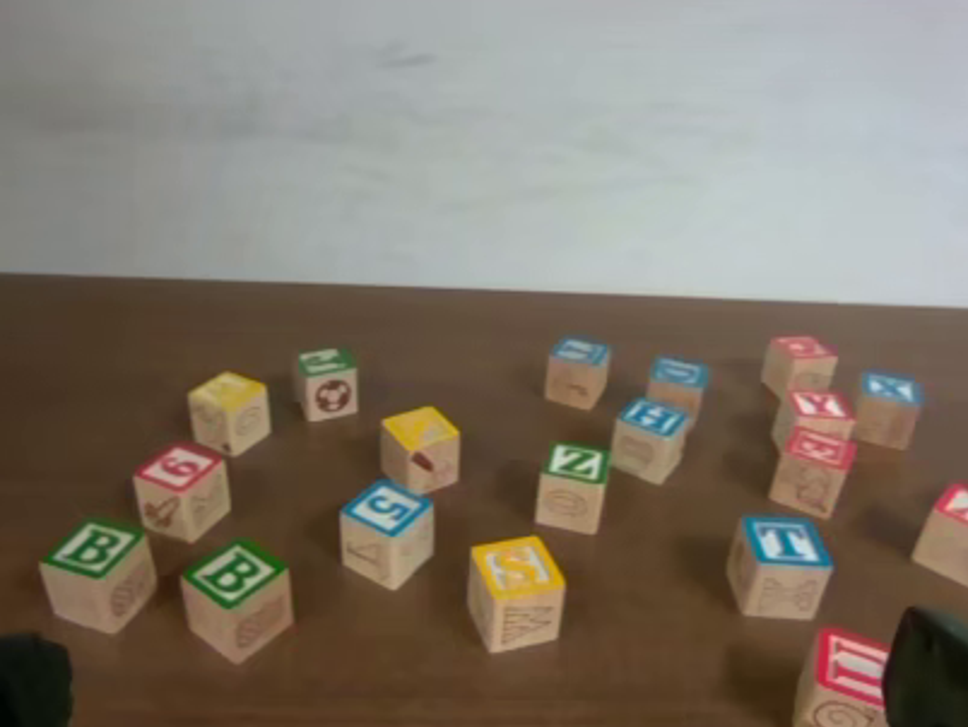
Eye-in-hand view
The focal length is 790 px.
gripper aperture needed for the cube at x=97, y=569?
a) 4 inches
b) 8 inches
c) 15 inches
d) 2 inches
d)
